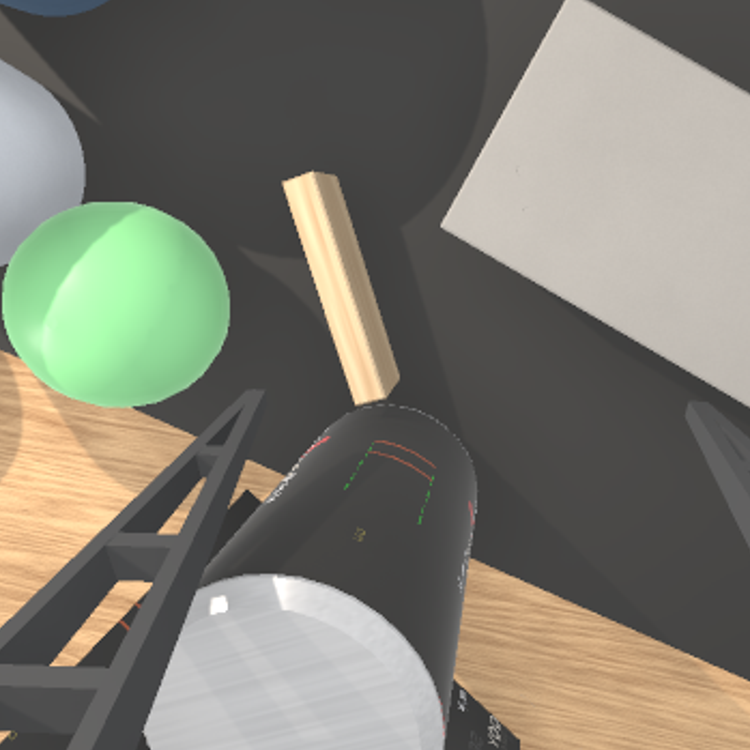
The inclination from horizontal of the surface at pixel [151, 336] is 47 deg.
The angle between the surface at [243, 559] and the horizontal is 90 deg.
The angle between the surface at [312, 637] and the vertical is 90 deg.
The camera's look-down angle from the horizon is 71 deg.
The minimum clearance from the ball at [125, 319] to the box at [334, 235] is 3.0 centimeters.
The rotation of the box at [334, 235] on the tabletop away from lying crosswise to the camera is 72 deg.
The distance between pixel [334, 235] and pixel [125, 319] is 6.6 centimeters.
